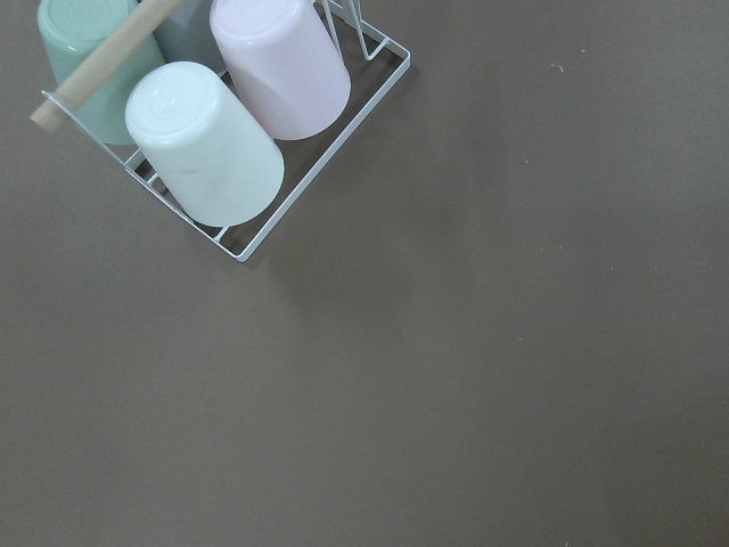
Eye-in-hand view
How far from point (x=146, y=231) is point (x=369, y=107) (cm)? A rough figure will do.
21 centimetres
What is the distance between point (x=431, y=171) and point (x=668, y=294), measured point to point (cm)? A rough figure will do.
21 centimetres
depth of point (x=431, y=171)
(in cm) A rough figure will do.
44 centimetres
